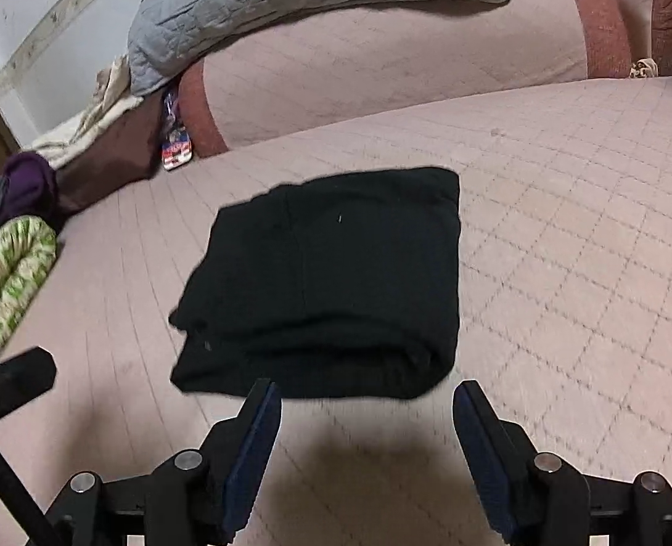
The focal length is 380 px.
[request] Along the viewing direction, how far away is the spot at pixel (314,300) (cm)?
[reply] The distance from the camera to the spot at pixel (314,300) is 19.2 centimeters.
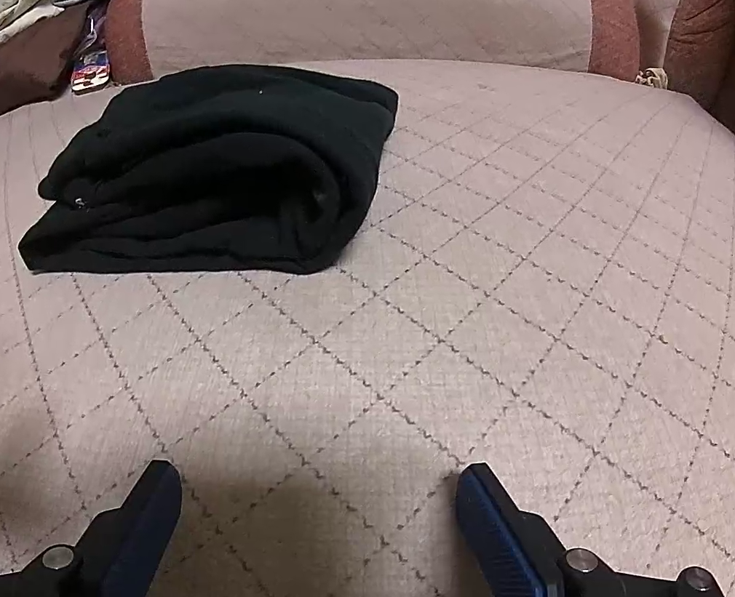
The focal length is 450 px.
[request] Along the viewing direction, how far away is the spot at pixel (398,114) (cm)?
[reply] The distance from the camera to the spot at pixel (398,114) is 33.6 centimeters.
